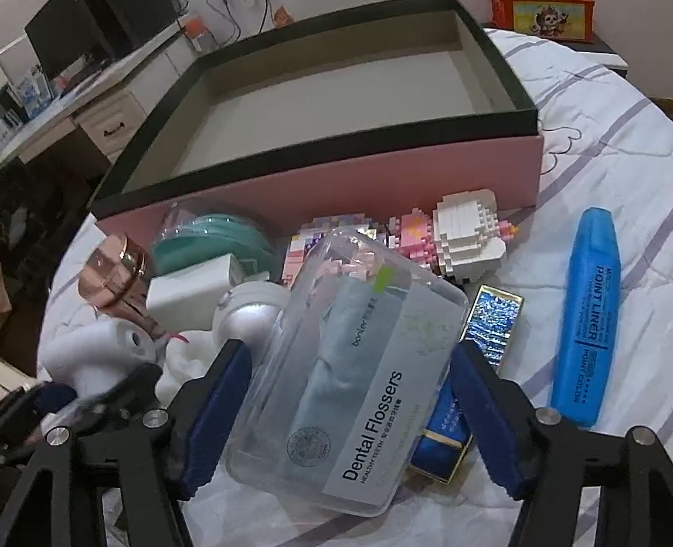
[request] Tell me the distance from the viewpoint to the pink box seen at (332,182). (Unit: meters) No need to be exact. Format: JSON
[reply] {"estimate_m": 0.17}
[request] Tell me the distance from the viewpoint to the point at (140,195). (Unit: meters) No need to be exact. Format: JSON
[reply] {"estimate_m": 0.19}
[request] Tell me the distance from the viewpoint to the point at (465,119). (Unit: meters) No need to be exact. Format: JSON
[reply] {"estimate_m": 0.14}
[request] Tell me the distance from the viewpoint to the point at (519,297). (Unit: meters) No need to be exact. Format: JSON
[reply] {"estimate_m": 0.13}
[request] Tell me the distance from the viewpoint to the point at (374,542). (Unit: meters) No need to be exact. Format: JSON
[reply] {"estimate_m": 0.11}
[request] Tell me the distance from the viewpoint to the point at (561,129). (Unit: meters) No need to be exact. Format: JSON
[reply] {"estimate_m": 0.19}
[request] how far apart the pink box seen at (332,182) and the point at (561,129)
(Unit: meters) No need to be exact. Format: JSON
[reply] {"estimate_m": 0.16}
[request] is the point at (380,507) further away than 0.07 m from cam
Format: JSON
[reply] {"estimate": true}
